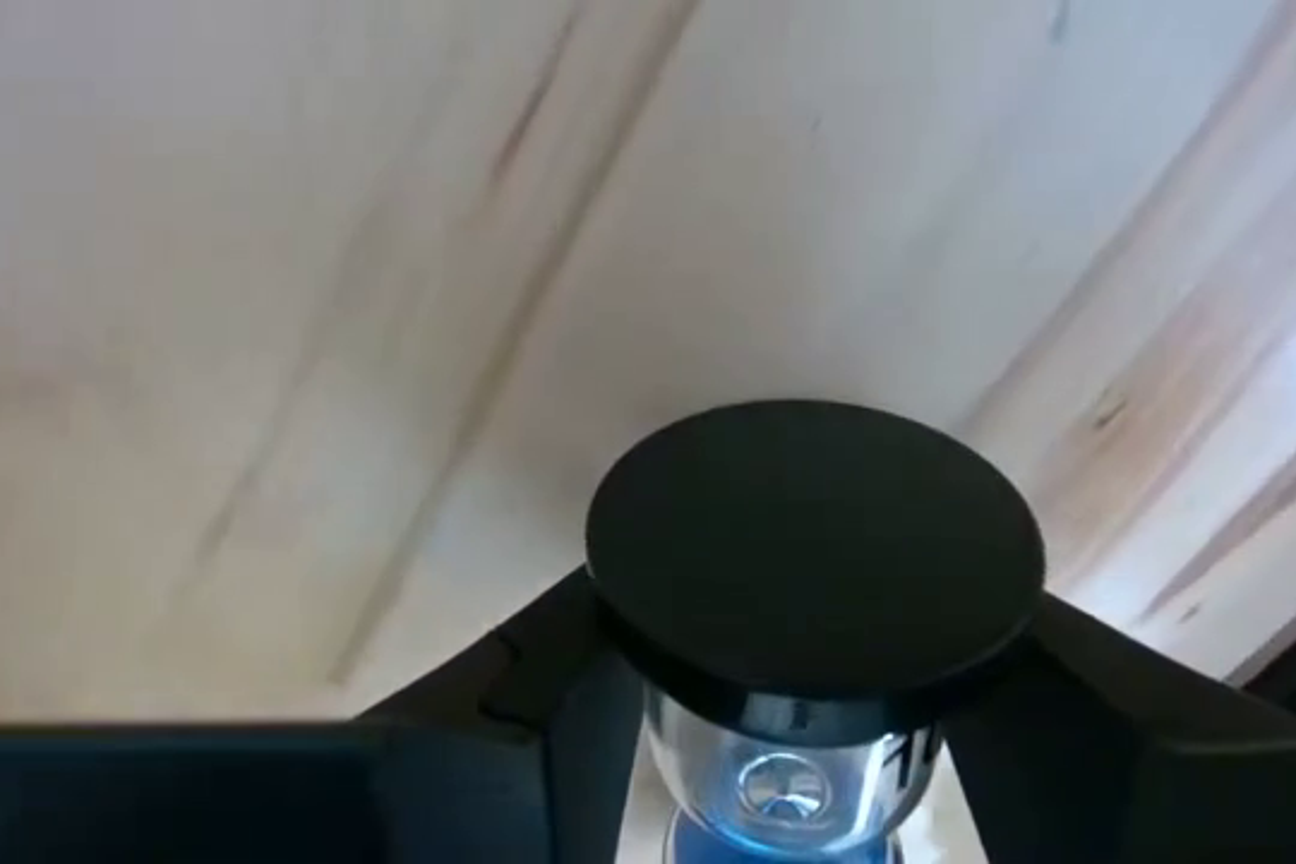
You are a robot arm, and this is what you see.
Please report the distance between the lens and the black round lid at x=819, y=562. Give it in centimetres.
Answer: 8.1
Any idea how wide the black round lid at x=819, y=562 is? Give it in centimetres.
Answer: 4.7
